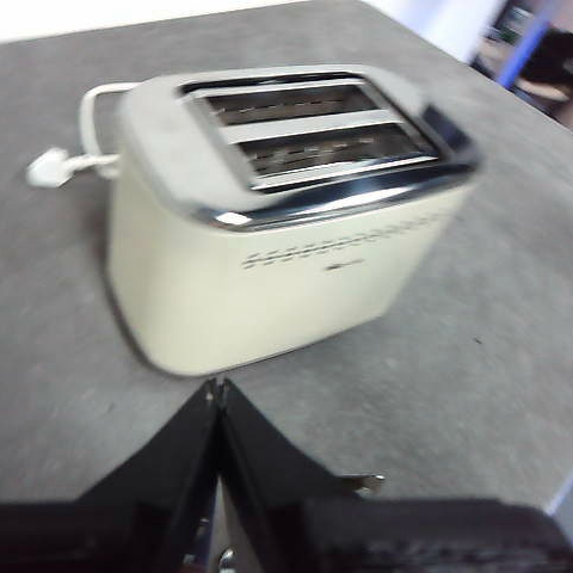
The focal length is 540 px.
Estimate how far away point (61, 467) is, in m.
0.37
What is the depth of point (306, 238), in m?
0.33
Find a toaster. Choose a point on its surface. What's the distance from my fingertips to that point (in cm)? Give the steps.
Where the fingertips would meet: pixel (217, 396), depth ≈ 13.3 cm
Toaster: pixel (284, 196), depth ≈ 31.0 cm
Ahead = object depth - fingertip depth = 31.0 - 13.3 = 17.7 cm
Right of the fingertips ≈ 3.8 cm
Down from the fingertips ≈ -7.9 cm
Straight-line distance = √(ahead² + right² + down²) = √(17.7² + 3.8² + (-7.9)²) = 19.8 cm
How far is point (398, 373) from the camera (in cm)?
47.9
